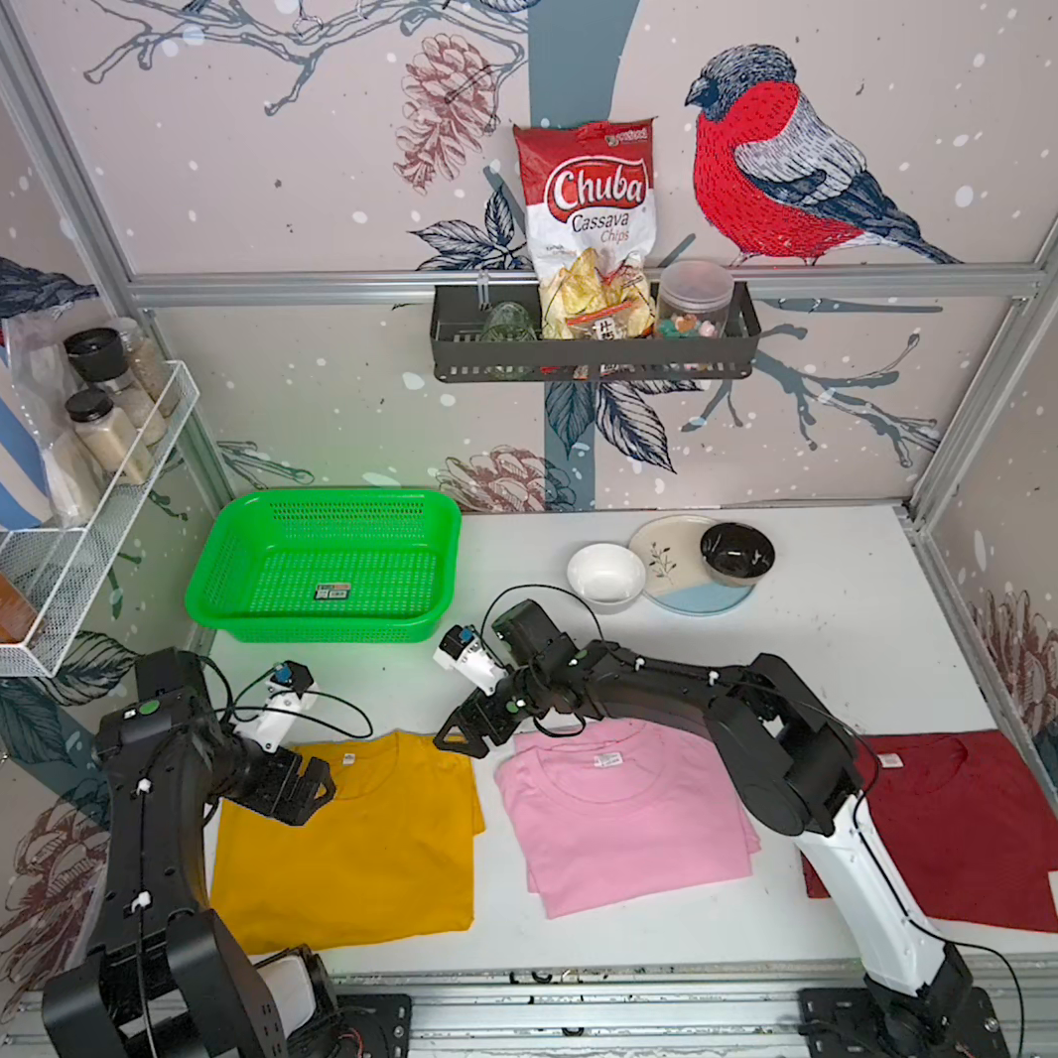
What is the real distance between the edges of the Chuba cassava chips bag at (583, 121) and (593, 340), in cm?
23.3
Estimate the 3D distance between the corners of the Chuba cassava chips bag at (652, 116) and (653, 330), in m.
0.236
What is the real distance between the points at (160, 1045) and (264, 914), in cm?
42.7
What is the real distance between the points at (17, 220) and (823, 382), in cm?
106.9
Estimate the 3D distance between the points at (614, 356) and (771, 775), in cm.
52.6
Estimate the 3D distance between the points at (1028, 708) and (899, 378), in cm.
51.8
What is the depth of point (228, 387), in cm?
108.5
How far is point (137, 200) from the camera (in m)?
0.888
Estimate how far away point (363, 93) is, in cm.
81.1
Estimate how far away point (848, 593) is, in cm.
112.9
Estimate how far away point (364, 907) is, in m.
0.828
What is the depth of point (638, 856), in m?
0.860
